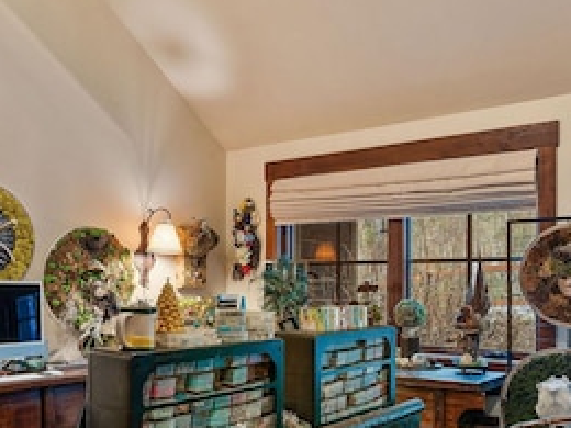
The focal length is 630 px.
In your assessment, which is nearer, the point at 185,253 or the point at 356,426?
the point at 356,426

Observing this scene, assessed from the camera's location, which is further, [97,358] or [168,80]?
[168,80]

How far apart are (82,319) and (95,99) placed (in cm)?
135

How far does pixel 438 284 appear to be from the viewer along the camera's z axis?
12.8 ft

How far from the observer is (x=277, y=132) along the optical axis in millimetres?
4575

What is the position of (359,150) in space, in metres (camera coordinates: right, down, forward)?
(0.49, -0.40, 4.23)

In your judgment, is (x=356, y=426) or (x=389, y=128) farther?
(x=389, y=128)

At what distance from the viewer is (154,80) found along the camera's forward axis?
4.39m

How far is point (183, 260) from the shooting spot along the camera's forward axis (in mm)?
4403

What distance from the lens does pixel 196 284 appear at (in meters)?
4.55

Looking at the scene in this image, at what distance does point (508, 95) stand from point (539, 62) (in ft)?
0.93

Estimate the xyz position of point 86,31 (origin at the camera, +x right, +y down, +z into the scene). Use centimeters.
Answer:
(-120, -108, 399)

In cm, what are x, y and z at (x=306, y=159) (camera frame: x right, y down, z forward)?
(15, -36, 447)

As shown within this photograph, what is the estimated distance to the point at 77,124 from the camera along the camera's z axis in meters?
3.89

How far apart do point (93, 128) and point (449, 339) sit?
2.54 meters

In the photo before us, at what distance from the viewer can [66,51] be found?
3.88 m

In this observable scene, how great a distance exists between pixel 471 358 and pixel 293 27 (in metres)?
2.10

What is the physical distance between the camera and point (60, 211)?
3.74 meters

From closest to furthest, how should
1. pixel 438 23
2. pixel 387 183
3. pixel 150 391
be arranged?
pixel 150 391, pixel 438 23, pixel 387 183

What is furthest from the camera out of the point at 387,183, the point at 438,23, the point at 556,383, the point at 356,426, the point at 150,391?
the point at 387,183

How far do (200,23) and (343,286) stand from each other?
190cm

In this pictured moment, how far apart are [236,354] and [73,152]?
2.62 m

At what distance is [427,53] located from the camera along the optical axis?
3523 millimetres
